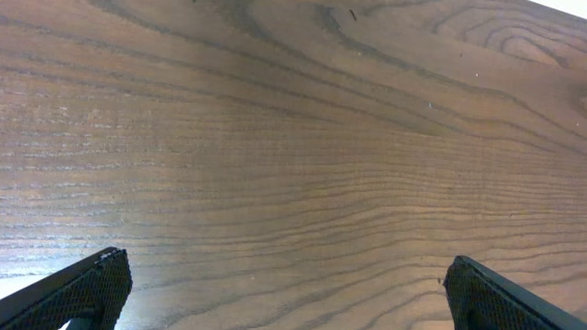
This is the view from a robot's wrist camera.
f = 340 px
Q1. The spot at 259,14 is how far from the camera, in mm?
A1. 266 mm from the camera.

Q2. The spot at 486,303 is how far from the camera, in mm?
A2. 78 mm from the camera.

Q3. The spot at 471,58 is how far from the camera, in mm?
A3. 343 mm from the camera.

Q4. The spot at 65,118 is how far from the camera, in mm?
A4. 221 mm from the camera.

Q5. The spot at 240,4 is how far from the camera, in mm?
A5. 261 mm from the camera.

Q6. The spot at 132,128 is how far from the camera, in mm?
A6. 235 mm from the camera.

